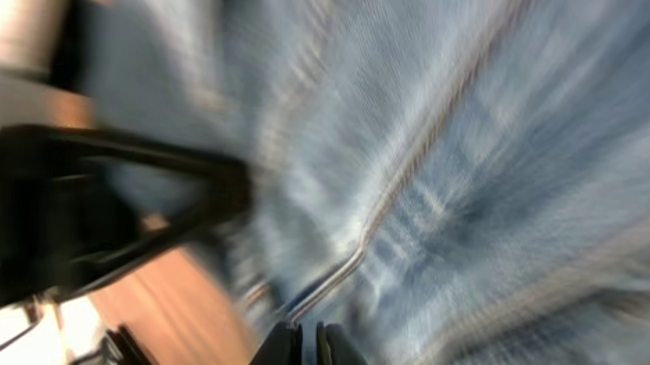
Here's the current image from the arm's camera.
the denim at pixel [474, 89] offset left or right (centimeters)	right 5
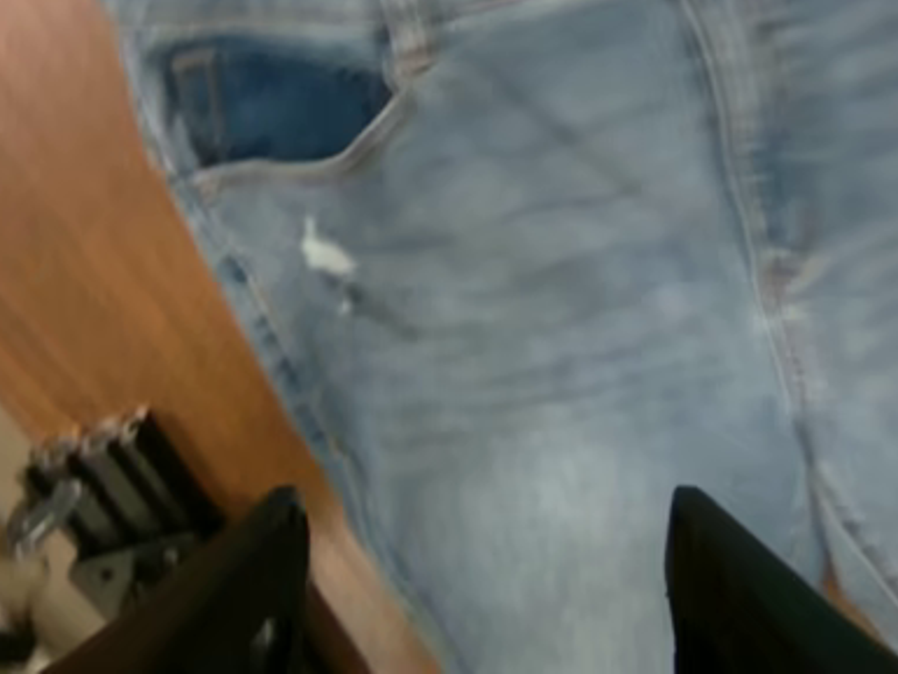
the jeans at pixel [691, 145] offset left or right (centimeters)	right 8
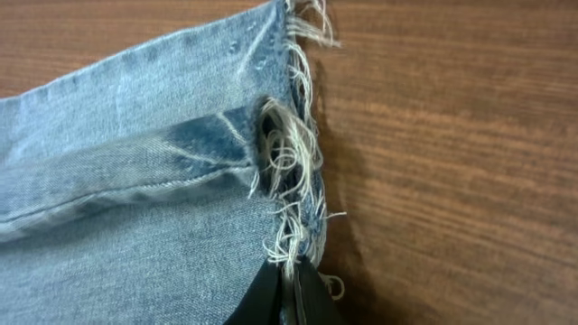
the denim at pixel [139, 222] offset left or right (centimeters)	left 6
